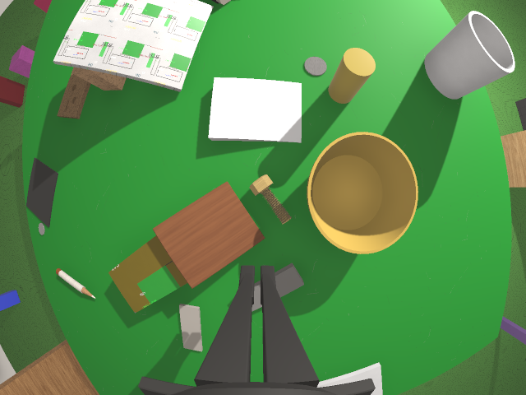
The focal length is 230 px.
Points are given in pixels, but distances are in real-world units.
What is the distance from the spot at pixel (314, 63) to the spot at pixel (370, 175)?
13.8 centimetres
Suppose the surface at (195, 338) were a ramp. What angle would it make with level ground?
0°
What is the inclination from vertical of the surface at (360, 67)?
90°
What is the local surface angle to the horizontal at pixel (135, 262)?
0°
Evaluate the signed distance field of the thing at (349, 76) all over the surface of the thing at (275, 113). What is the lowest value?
3.0 centimetres
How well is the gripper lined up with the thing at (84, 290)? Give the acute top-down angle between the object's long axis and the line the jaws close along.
16°
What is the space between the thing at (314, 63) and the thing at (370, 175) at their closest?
8.9 centimetres
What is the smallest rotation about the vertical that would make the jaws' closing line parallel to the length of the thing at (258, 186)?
53°
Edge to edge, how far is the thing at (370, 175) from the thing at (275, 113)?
2.9 centimetres
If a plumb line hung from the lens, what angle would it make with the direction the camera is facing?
4°
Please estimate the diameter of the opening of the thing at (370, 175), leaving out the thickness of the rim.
9.6 centimetres
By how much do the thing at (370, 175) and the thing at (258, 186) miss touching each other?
2.1 centimetres
